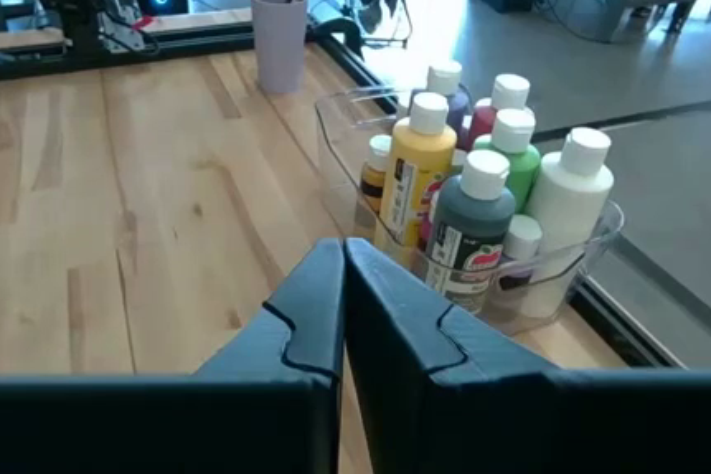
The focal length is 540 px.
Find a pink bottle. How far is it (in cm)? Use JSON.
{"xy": [510, 90], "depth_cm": 41.9}
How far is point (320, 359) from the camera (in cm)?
6.1
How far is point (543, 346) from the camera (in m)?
0.421
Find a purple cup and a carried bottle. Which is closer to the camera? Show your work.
Purple cup: pixel (279, 18), depth ≈ 68.4 cm
Carried bottle: pixel (477, 203), depth ≈ 34.1 cm
Comparison: 34.1 < 68.4
Closer to the camera: carried bottle
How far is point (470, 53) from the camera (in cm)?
289.7
